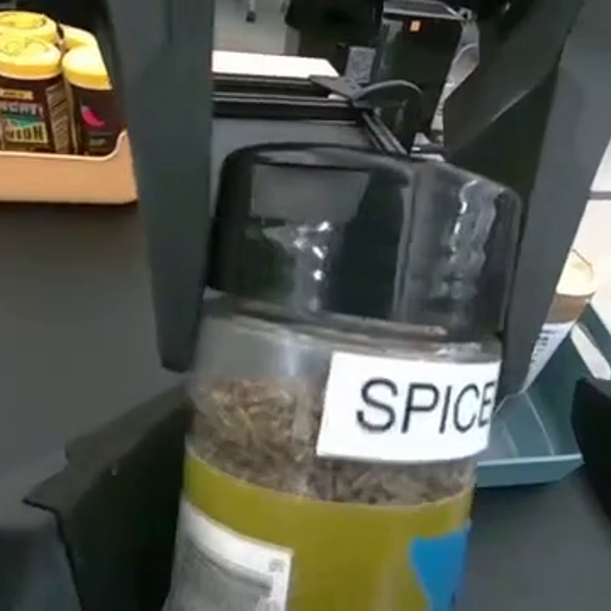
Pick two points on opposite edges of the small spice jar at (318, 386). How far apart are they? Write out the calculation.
Actual size ≈ 4.0 cm
Edge pixels: (194, 370), (493, 410)
Size in the image = √((493 − 194)² + (410 − 370)²) = 302 px
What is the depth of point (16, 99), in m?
0.382
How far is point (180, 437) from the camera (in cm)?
8.7
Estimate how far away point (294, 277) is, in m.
0.067
